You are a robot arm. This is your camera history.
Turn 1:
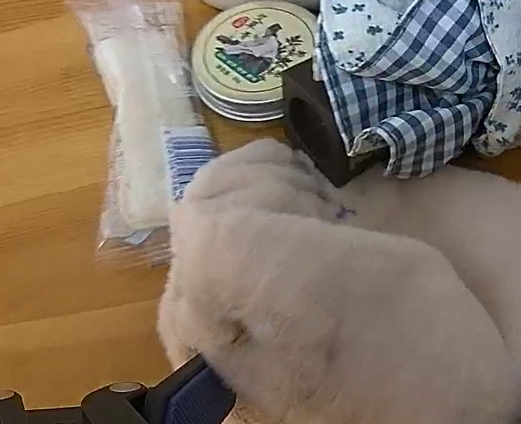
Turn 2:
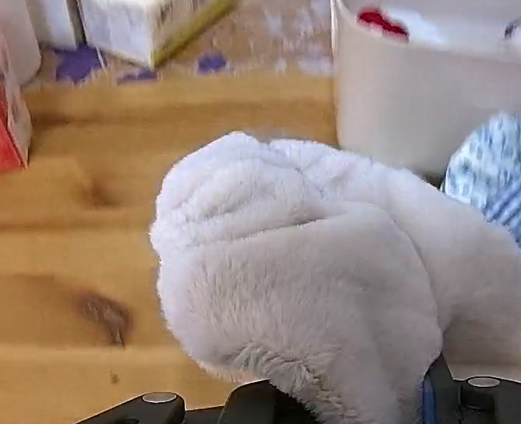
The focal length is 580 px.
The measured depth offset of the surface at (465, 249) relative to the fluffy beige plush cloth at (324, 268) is 1.1 inches.
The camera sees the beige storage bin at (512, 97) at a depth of 11.3 inches.
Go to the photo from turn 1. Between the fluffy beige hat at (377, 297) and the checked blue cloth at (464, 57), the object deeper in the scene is the checked blue cloth.
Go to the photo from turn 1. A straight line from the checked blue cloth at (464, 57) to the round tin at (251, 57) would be 3.4 inches long.
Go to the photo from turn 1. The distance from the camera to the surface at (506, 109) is 6.4 inches.
